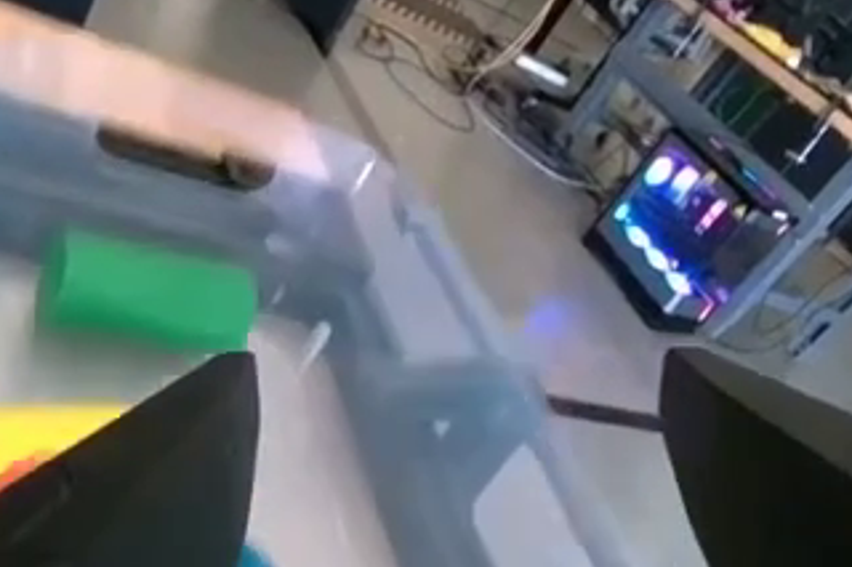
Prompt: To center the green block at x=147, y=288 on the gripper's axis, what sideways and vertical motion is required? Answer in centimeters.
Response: Left 7.7 centimeters and down 4.1 centimeters.

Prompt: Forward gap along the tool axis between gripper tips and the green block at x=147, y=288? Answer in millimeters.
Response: Roughly 137 millimeters.

